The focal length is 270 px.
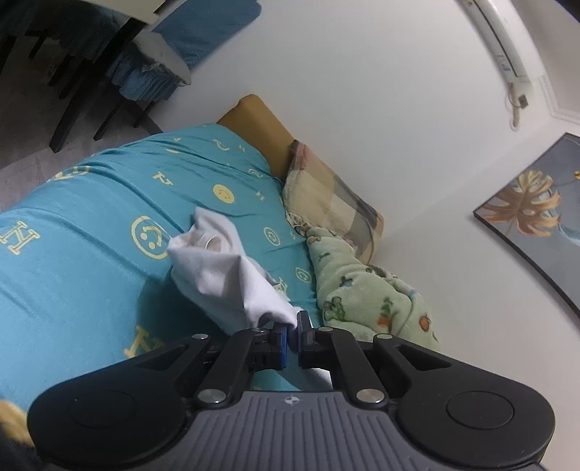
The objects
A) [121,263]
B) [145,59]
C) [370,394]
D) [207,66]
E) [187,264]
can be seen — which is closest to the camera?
[370,394]

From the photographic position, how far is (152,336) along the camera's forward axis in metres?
0.280

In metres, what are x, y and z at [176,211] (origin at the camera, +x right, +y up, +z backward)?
(-0.213, 0.074, -0.460)

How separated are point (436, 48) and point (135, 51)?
1468mm

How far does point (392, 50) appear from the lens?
1.044 meters

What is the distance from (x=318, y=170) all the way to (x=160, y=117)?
91.1 cm

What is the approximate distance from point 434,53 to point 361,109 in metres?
0.588

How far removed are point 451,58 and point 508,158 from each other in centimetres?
71.7

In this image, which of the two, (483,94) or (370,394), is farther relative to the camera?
(483,94)

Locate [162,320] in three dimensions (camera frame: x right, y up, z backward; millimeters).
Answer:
(-165, -87, -307)

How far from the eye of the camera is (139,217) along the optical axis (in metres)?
0.370

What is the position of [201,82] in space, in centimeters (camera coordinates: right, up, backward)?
(-47.2, 87.4, -113.7)

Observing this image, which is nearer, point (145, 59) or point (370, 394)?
point (370, 394)

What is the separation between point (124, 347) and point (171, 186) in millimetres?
347

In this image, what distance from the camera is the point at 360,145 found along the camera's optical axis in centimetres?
131.3

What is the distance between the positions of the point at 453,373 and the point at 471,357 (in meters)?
0.984

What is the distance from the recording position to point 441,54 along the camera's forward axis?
102.4cm

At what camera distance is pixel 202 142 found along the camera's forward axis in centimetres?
73.2

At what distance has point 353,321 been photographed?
0.726 meters

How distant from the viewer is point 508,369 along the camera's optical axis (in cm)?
62.1

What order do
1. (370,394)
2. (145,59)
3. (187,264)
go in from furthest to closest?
1. (145,59)
2. (187,264)
3. (370,394)

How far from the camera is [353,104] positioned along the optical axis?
3.953 feet
